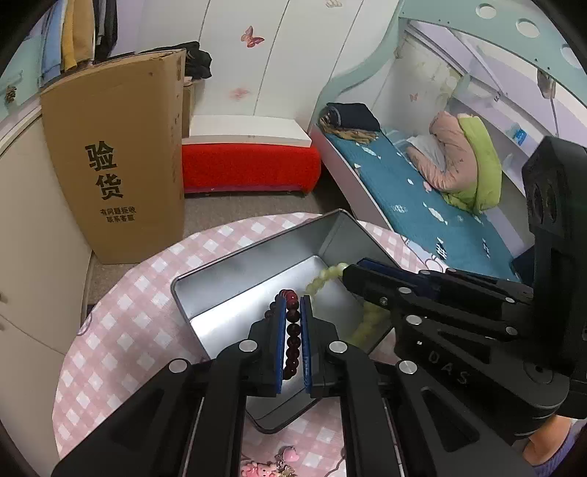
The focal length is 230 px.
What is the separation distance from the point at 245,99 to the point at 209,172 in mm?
512

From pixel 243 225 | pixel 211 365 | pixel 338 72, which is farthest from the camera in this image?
pixel 338 72

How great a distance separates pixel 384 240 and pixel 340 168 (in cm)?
93.3

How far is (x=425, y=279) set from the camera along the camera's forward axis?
0.405 ft

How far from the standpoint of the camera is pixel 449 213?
1053 mm

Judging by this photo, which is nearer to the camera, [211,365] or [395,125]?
[211,365]

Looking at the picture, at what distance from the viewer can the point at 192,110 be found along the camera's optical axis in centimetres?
90.5

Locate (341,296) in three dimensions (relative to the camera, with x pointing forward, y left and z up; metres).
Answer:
(0.209, -0.045, -0.047)

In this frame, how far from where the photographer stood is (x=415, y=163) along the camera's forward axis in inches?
50.02

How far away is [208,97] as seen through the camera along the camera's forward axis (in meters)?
1.018

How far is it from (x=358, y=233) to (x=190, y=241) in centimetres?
15.4

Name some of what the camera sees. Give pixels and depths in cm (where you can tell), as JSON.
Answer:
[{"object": "bed", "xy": [421, 205], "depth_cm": 98.6}, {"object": "dark red bead bracelet", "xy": [291, 337]}, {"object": "tall cardboard box", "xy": [117, 154], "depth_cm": 47.7}, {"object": "open silver tin box", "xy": [253, 278], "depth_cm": 17.7}, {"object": "round pink checked table", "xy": [121, 330], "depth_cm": 13.4}, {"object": "red bench", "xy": [249, 165], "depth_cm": 109.1}]

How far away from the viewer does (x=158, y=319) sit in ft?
0.499

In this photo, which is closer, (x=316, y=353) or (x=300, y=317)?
(x=316, y=353)

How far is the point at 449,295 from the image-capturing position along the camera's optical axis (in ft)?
0.381

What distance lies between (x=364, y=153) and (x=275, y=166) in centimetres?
49.2

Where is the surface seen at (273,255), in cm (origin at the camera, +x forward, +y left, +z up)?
(16.8, 1.5, -0.7)

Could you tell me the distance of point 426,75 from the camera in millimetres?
1115
